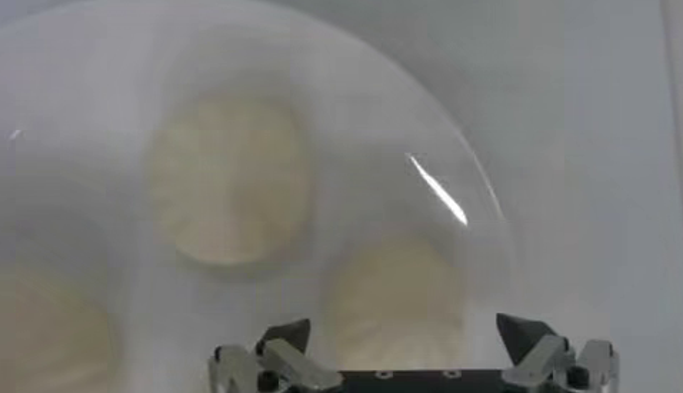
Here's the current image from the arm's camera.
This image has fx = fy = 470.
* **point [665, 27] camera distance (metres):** 0.352
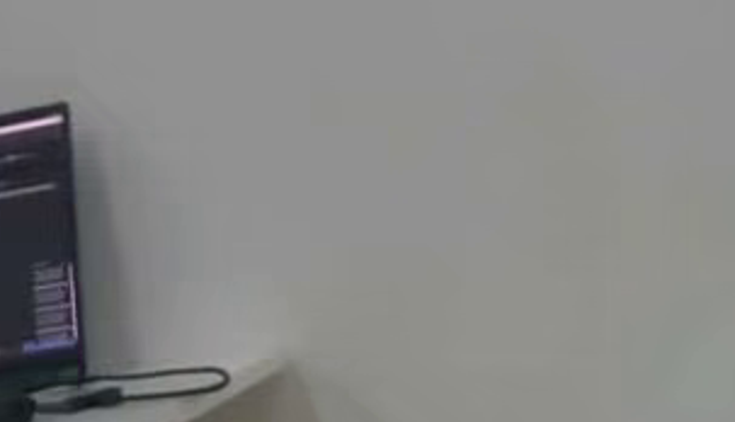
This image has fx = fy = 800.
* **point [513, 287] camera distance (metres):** 0.691
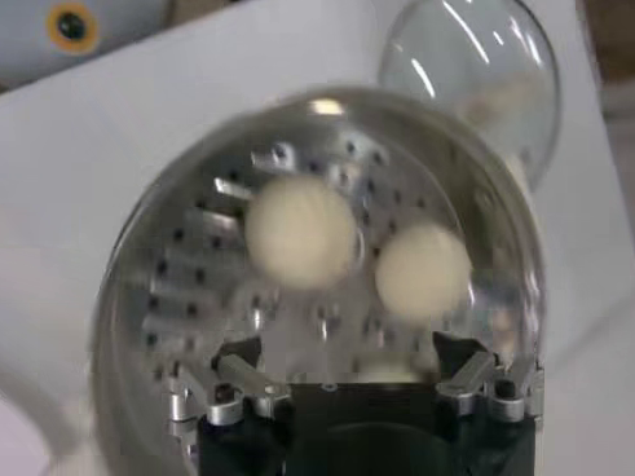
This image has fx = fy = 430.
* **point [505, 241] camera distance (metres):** 0.314
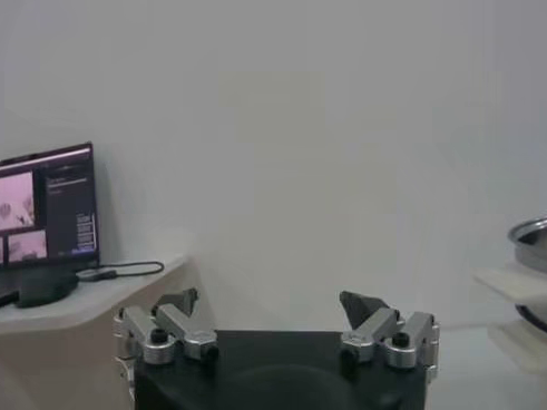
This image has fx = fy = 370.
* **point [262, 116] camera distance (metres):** 0.722
